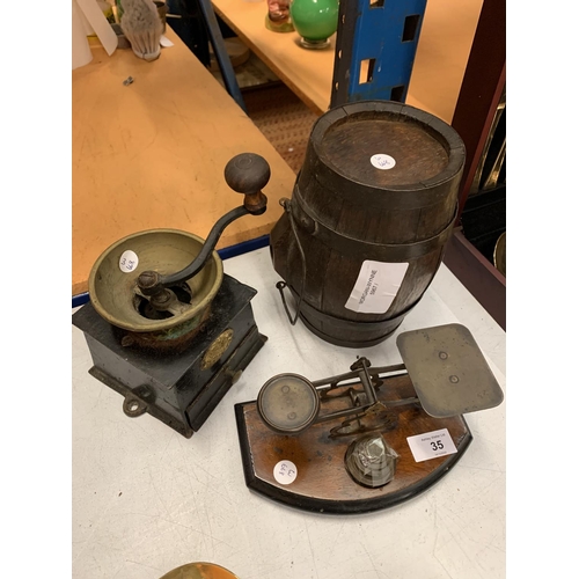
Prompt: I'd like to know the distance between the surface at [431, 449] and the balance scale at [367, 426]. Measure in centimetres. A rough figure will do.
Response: It's about 6 cm.

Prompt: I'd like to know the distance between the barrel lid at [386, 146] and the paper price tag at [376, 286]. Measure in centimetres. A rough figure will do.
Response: It's about 12 cm.

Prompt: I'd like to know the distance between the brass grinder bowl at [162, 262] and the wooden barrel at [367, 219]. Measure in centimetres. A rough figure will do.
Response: It's about 20 cm.

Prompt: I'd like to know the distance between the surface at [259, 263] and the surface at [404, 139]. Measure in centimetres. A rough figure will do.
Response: It's about 27 cm.

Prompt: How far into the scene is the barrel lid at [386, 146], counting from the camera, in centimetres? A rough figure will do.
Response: Estimated at 64 cm.

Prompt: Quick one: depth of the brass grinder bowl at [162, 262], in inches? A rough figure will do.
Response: Estimated at 27 in.

